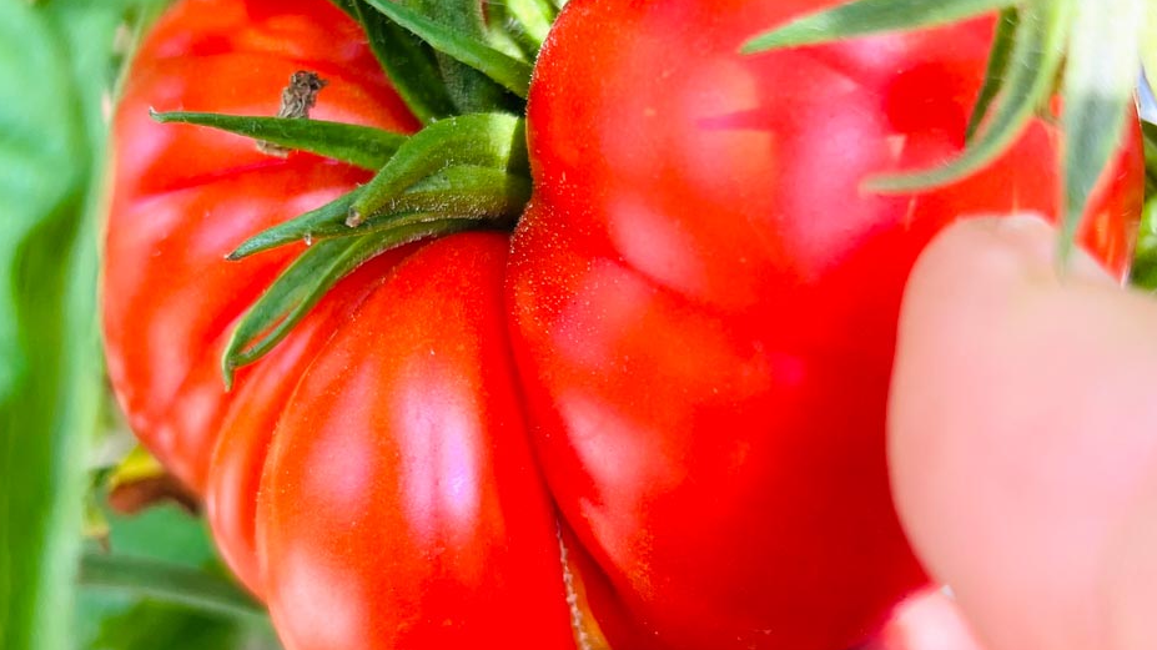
| point-to-point distance the tomato calyx @ (383, 212)–the large heirloom tomato @ (608, 301) | 1.1 in |
| measured depth of the large heirloom tomato @ (608, 301) | 9.0 in |
